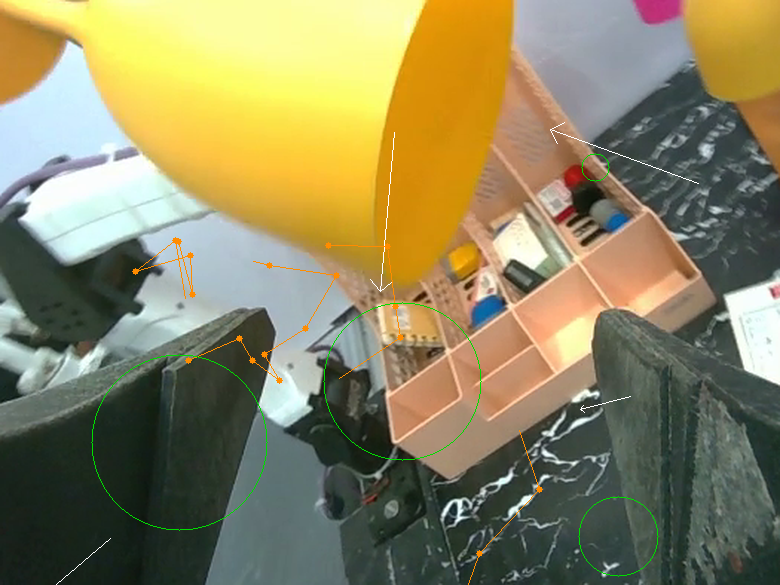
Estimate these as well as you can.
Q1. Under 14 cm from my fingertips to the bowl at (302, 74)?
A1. Yes

